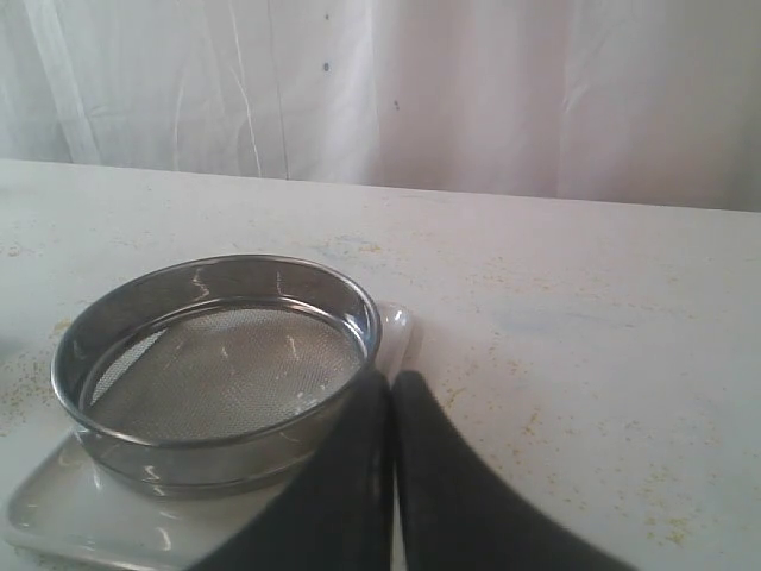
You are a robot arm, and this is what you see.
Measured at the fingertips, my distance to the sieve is 0.330m.
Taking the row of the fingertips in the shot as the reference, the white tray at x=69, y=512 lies below it.
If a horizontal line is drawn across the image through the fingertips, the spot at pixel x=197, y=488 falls below it.
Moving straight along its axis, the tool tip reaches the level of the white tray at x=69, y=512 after 0.160m.
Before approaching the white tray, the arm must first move 0.172m to the left and 0.171m down.
